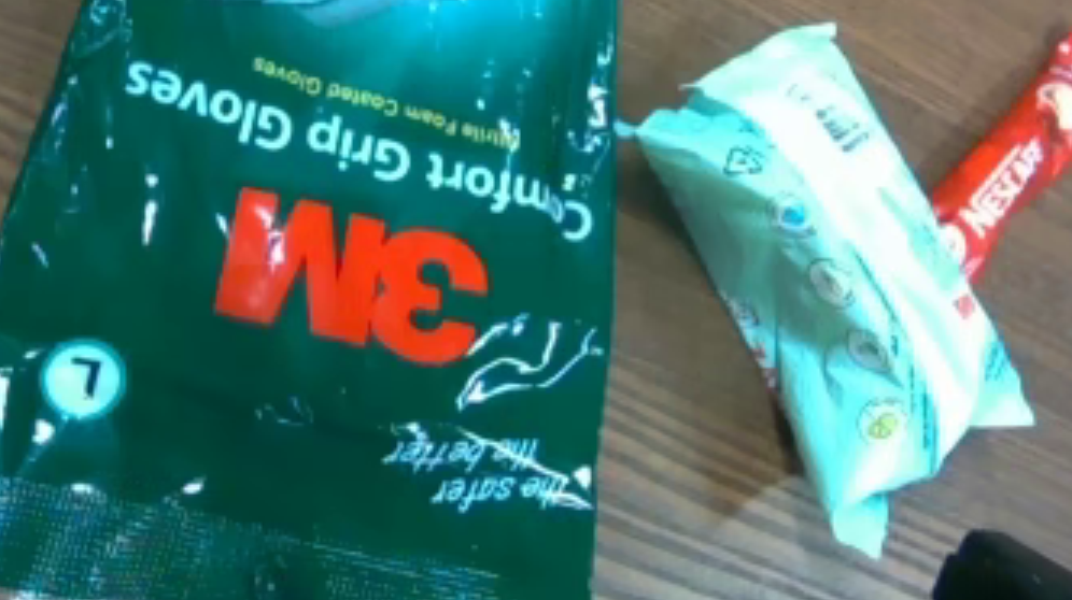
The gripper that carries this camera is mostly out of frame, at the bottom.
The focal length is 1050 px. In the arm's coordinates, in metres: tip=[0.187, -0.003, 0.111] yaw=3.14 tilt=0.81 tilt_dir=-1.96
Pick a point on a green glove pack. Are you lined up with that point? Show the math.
Green glove pack: at (272, 440)
Going straight down, the gripper lands at: (155, 555)
Error right in the picture ≈ 0.022 m
Error up in the picture ≈ 0.023 m
Picture right, in the arm's axes = (cos(yaw), sin(yaw)) = (cos(3.14), sin(3.14)) = (-1.000, 0.002)
Picture up, in the arm's axes = (-sin(yaw), cos(yaw)) = (-0.002, -1.000)
Move = error right × picture right + error up × picture up = 0.022 × (-1.000, 0.002) + 0.023 × (-0.002, -1.000) = (-0.022, -0.023) m
Target = tip + move = (0.187, -0.003) + (-0.022, -0.023) = (0.165, -0.026) m
Length of the move = √((-0.022)² + (-0.023)²) = 0.032 m
Lined up (within 0.02 m)? 0.032 ≥ 0.02, so no
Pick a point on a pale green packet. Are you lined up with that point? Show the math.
Pale green packet: at (773, 156)
Going straight down, the gripper lands at: (155, 555)
Error right in the picture ≈ 0.139 m
Error up in the picture ≈ 0.093 m
Picture right, in the arm's axes = (cos(yaw), sin(yaw)) = (cos(3.14), sin(3.14)) = (-1.000, 0.002)
Picture up, in the arm's axes = (-sin(yaw), cos(yaw)) = (-0.002, -1.000)
Move = error right × picture right + error up × picture up = 0.139 × (-1.000, 0.002) + 0.093 × (-0.002, -1.000) = (-0.139, -0.093) m
Target = tip + move = (0.187, -0.003) + (-0.139, -0.093) = (0.048, -0.096) m
Length of the move = √((-0.139)² + (-0.093)²) = 0.167 m
Lined up (within 0.02 m)? 0.167 ≥ 0.02, so no
